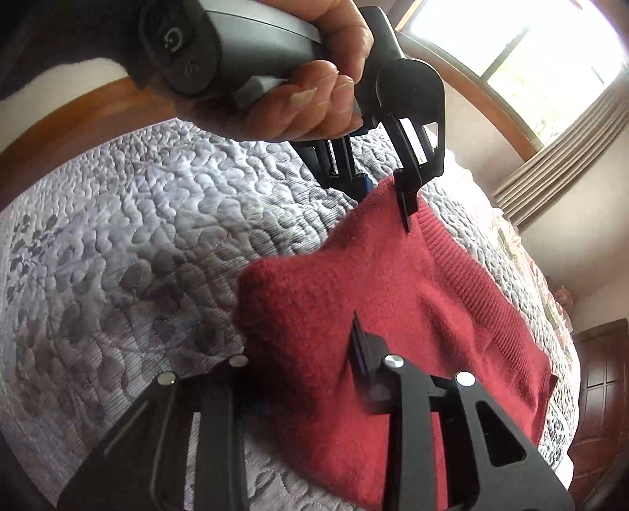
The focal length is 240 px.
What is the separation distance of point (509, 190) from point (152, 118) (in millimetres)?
2323

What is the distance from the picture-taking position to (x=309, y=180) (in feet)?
0.873

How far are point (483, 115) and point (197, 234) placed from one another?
1794mm

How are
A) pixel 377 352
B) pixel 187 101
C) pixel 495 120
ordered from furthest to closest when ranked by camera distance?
pixel 495 120 → pixel 377 352 → pixel 187 101

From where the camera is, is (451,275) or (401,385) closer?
(401,385)

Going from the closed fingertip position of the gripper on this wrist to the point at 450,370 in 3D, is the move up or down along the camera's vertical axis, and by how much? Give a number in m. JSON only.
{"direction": "down", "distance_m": 0.074}

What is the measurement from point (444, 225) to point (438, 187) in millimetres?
79

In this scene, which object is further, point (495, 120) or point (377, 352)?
point (495, 120)

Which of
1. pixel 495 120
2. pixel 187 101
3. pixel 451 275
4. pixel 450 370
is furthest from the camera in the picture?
pixel 495 120

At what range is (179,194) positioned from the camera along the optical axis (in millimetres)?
192

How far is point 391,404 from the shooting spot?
63mm

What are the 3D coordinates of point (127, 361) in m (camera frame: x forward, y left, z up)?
(0.103, 0.116, -0.064)

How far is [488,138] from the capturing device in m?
1.175

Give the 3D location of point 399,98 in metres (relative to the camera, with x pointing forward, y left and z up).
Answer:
(0.119, -0.051, 0.099)

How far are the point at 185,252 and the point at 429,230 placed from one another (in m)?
0.260

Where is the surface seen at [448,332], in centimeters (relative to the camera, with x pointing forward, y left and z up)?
(20.5, -13.1, -7.4)

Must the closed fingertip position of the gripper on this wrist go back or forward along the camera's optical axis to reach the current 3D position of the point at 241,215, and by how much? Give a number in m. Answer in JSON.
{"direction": "forward", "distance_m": 0.070}

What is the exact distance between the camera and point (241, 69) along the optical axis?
0.164ft

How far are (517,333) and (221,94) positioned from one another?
0.390 m

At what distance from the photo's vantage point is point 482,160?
128.7cm

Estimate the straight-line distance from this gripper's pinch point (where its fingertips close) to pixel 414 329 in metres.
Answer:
0.112

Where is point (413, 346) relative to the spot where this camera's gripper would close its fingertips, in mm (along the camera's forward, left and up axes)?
(57, -83, -41)

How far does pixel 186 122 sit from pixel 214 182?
0.895 ft

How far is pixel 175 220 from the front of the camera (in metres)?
0.171

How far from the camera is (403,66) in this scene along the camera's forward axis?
0.100 meters

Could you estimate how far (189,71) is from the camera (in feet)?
0.165

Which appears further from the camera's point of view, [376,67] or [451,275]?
[451,275]
